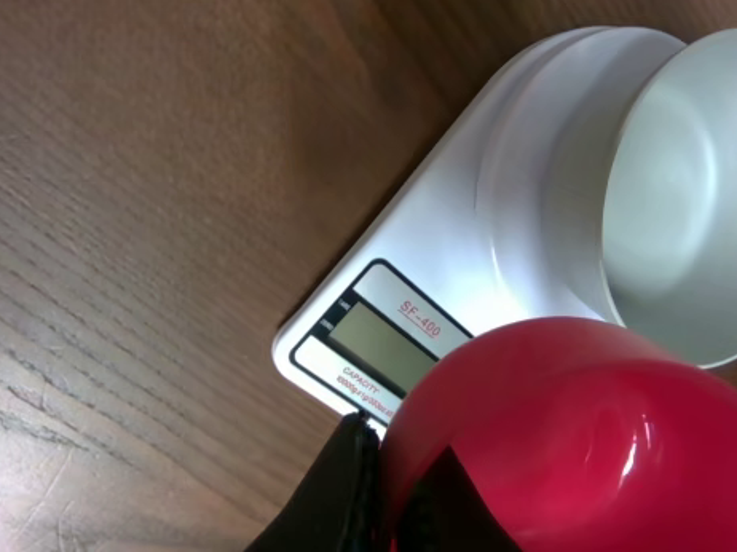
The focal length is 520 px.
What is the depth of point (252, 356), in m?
0.213
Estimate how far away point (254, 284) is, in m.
0.208
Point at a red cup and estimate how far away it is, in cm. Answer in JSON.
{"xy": [622, 455], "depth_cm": 10.4}
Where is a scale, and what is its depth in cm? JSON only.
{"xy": [413, 294], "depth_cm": 21.2}
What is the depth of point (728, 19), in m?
0.273
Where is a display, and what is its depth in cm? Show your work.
Pixel: (364, 334)
Endpoints: (368, 366), (396, 329)
Apparent span = √((396 - 368)² + (366 - 329)²) = 46 px
Real span ≈ 1.9 cm
Depth = focal length · real span / apparent span = 520 · 1.9 / 46 = 21.5 cm
